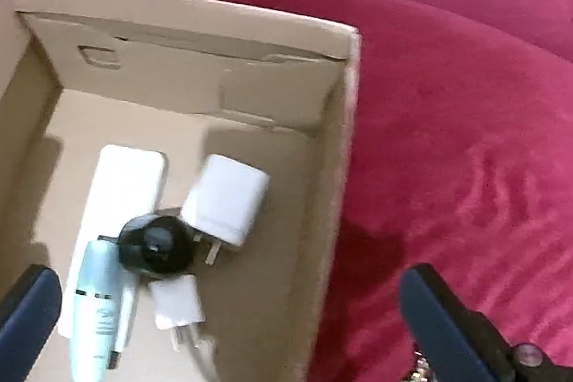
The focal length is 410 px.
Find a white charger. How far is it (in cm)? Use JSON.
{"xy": [223, 202], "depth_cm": 24.6}
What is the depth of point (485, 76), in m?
0.317
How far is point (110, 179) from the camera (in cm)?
26.5
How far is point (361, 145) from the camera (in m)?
0.292
